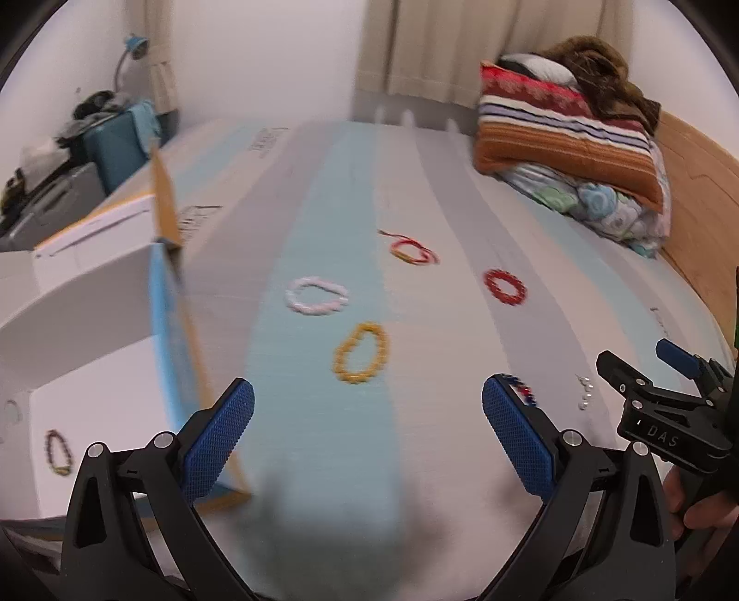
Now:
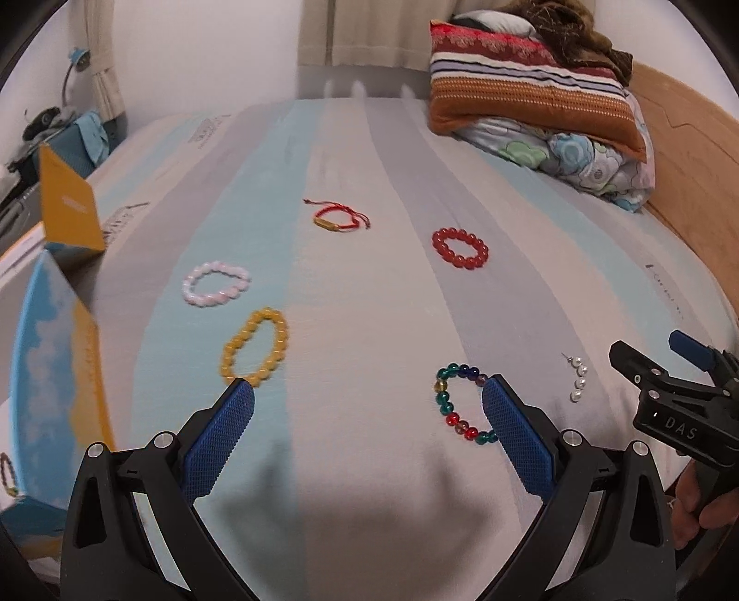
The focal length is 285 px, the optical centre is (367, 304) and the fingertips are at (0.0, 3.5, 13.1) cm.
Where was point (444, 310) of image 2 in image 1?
[495, 335]
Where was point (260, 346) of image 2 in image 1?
[366, 351]
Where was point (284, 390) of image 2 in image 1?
[390, 387]
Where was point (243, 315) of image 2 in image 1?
[347, 325]
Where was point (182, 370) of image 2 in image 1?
[297, 366]
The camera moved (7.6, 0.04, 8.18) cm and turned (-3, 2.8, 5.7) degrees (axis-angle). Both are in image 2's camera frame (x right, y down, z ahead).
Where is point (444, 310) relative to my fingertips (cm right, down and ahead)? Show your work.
In image 1: (495, 335)
Lens distortion: too large to triangulate
Depth ≈ 26.1 cm
Right of the camera ≈ 7.3 cm
Down from the camera ≈ 0.6 cm
Offset = (right, down, depth) − fingertips = (7.3, 0.6, 26.1) − (0.0, 3.5, 13.1) = (7.3, -2.9, 13.0) cm
Between the fingers? no
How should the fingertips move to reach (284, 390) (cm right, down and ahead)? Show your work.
In image 1: (390, 387)
Lens distortion: small
Corrected for the turn = (390, 387) rotated by (3, -2.8, -5.7) degrees = (383, 369)
Shift in x = 383 − 284 = 99 px
Pixels from centre = 383 − 367 = 16 px
Depth = (focal length × move right − pixels from centre × move ahead) ÷ shift = (285 × 7.6 − 16 × 8.18) ÷ 99 = (2166 − 130.88) ÷ 99 = 2035.12 ÷ 99 = 20.6 cm
Right of the camera ≈ -6.4 cm
Down from the camera ≈ 6.7 cm
Offset = (right, down, depth) − fingertips = (-6.4, 6.7, 20.6) − (0.0, 3.5, 13.1) = (-6.4, 3.2, 7.5) cm
Between the fingers? no
